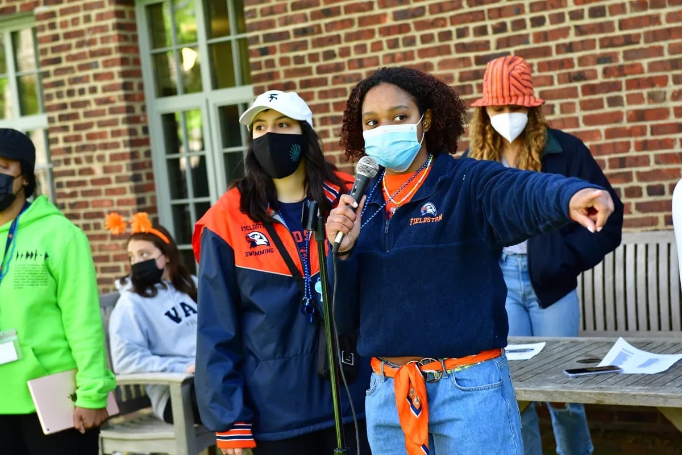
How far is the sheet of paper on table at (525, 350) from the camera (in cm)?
393.0
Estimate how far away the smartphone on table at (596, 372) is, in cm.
346.7
